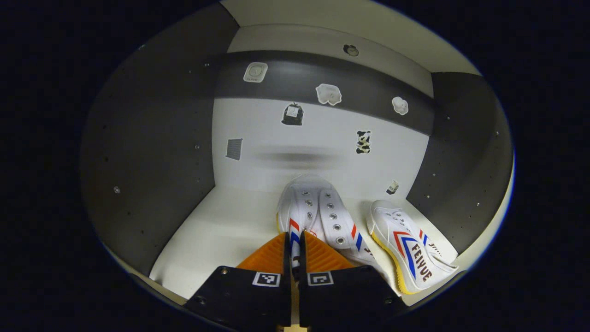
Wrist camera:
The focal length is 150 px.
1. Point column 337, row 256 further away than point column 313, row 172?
no
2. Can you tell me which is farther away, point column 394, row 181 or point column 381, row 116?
point column 394, row 181
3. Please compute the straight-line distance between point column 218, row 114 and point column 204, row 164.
4.1 in
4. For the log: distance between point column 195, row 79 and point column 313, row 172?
10.6 in
